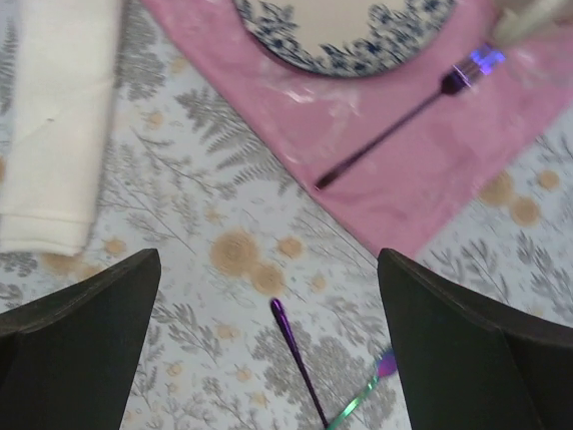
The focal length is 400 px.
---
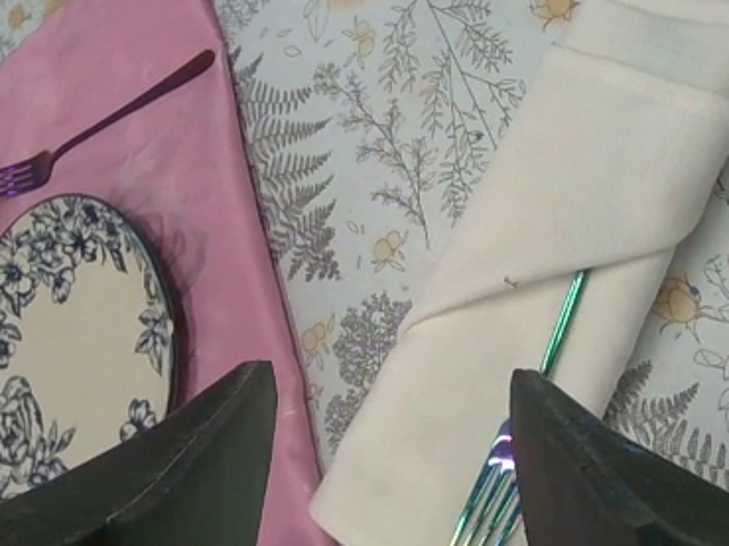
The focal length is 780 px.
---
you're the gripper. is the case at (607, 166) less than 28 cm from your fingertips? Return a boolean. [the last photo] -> true
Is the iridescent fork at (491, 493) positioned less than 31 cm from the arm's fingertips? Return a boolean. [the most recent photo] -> true
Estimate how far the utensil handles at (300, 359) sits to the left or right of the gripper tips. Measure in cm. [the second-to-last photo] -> right: 3.0
